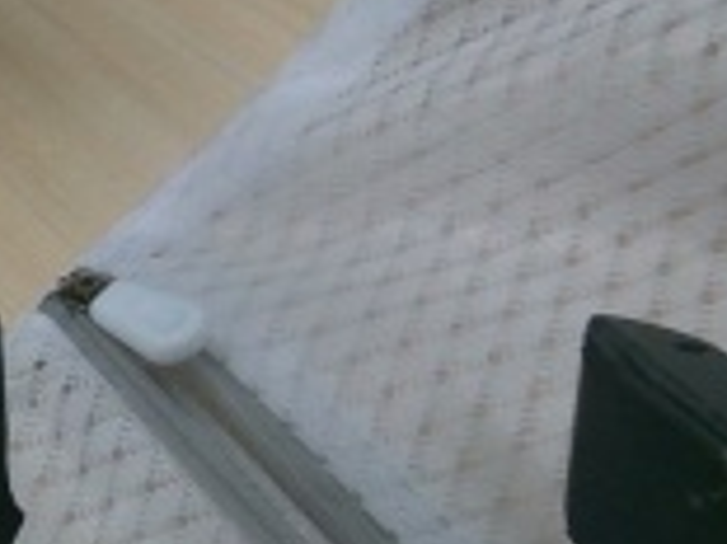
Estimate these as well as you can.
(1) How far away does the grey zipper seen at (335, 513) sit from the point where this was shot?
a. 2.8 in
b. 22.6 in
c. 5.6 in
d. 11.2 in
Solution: c
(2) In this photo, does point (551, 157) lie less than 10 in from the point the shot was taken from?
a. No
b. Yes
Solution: b
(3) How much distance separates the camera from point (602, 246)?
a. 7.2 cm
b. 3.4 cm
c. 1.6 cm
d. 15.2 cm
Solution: d
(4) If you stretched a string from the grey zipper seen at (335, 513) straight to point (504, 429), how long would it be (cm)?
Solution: 2.6 cm
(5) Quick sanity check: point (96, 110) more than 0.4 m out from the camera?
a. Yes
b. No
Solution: b
